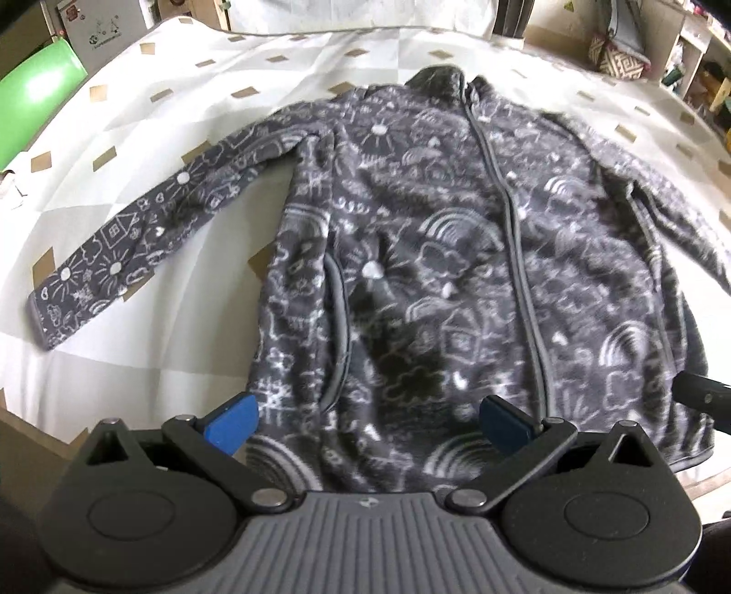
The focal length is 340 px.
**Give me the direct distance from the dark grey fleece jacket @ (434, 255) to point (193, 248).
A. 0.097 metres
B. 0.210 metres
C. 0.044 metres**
B. 0.210 metres

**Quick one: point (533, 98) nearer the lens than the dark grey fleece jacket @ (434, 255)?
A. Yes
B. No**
B. No

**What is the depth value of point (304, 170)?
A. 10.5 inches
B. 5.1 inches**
A. 10.5 inches

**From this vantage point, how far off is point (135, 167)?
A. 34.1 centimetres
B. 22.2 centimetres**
A. 34.1 centimetres

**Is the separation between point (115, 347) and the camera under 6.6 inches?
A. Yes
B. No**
B. No

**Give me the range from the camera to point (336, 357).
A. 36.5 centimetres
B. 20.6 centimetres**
B. 20.6 centimetres

